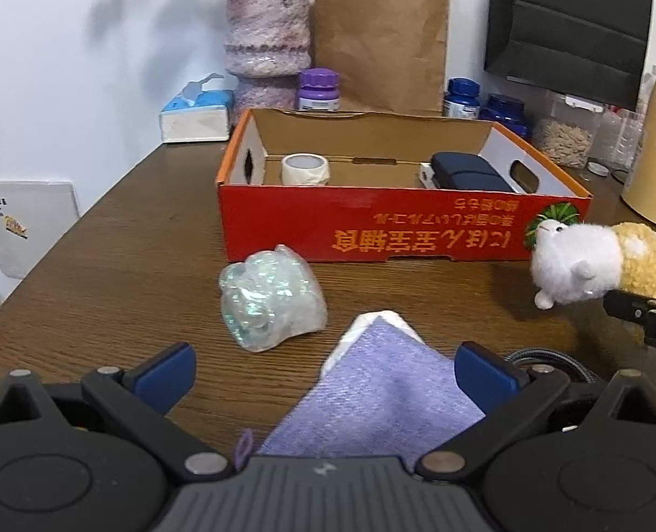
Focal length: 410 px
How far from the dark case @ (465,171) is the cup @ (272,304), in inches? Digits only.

10.0

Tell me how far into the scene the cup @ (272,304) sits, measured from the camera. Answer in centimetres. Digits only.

23.0

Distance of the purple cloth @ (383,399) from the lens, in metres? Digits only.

0.208

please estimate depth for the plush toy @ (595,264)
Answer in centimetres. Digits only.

23.1

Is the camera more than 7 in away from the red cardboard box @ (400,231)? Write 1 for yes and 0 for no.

1

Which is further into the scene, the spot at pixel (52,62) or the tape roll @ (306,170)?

spot at pixel (52,62)

